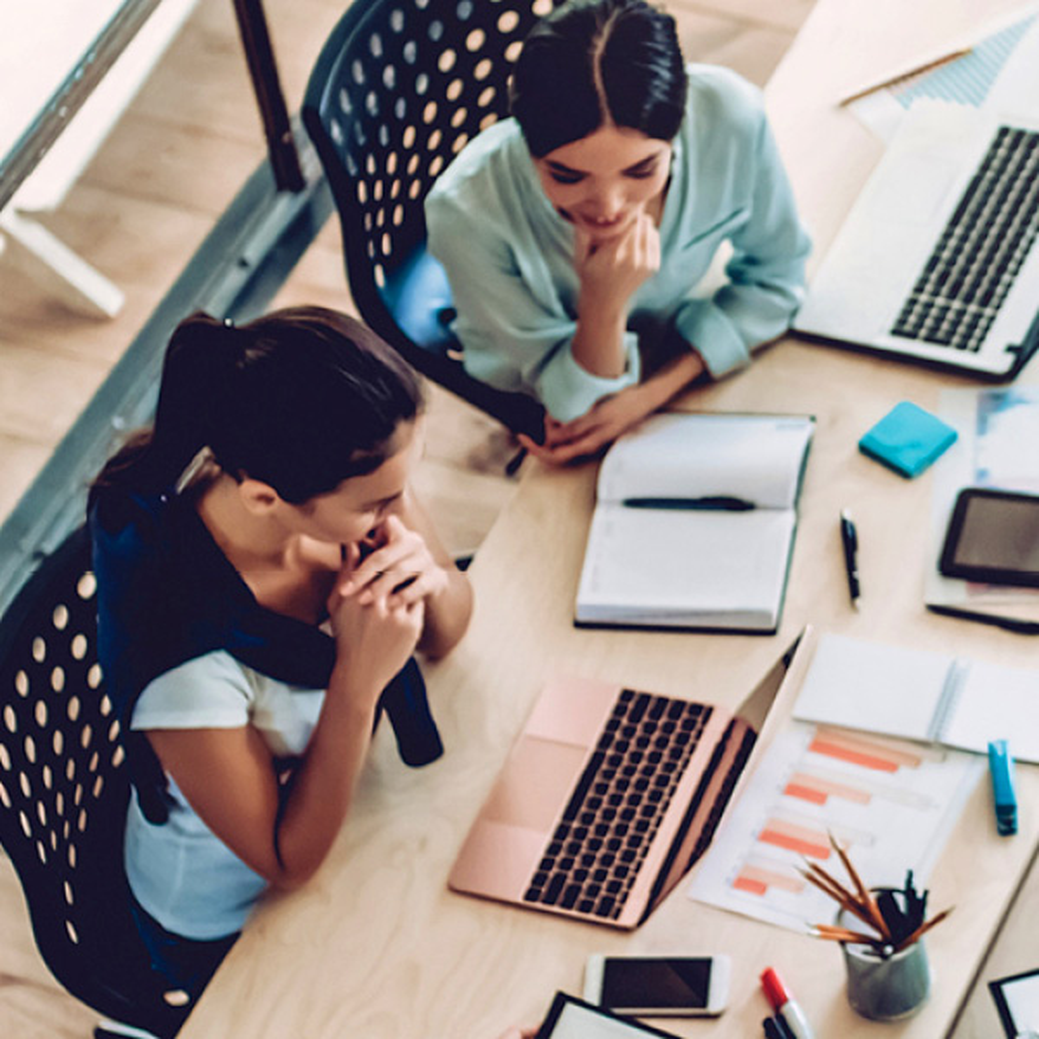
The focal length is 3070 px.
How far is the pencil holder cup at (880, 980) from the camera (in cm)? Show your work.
Edges: (846, 980), (930, 980)
Actual size across the view ≈ 8.5 cm
Size in pixels = 930 - 846 = 84 px
Distance = focal length · actual size / size in pixels = 3070 · 8.5 / 84 = 310.7 cm
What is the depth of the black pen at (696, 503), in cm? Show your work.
Edges: (622, 503), (754, 504)
Actual size across the view ≈ 15.5 cm
Size in pixels = √((754 - 622)² + (504 - 503)²) = 132 px
Distance = focal length · actual size / size in pixels = 3070 · 15.5 / 132 = 360.5 cm
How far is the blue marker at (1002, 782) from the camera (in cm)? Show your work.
Edges: (997, 739), (1009, 836)
Actual size across the view ≈ 10.3 cm
Size in pixels = √((1009 - 997)² + (836 - 739)²) = 98 px
Distance = focal length · actual size / size in pixels = 3070 · 10.3 / 98 = 322.7 cm
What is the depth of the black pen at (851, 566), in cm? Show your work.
Edges: (844, 512), (856, 608)
Actual size across the view ≈ 11.0 cm
Size in pixels = √((856 - 844)² + (608 - 512)²) = 97 px
Distance = focal length · actual size / size in pixels = 3070 · 11.0 / 97 = 348.1 cm
